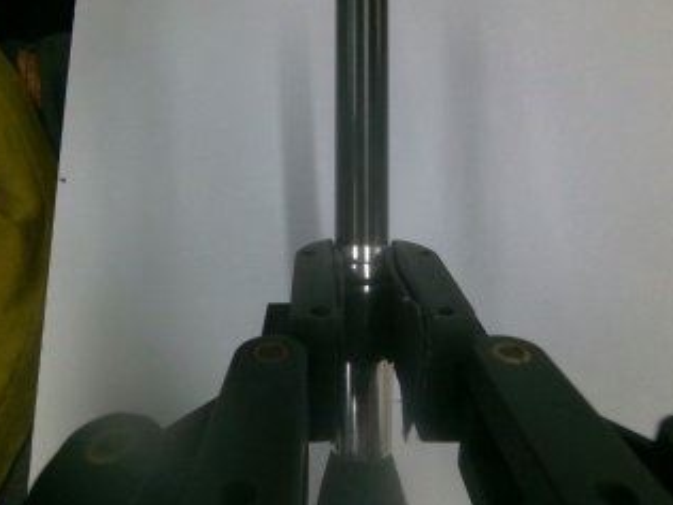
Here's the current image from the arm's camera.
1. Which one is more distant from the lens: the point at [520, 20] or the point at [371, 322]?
the point at [520, 20]
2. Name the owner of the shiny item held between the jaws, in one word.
Unknown
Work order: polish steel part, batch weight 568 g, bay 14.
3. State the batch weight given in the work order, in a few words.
568 g
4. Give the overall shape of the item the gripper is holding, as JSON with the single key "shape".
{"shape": "cylinder"}
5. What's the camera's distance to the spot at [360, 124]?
3.4 inches
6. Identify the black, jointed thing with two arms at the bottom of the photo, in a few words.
A robot gripper
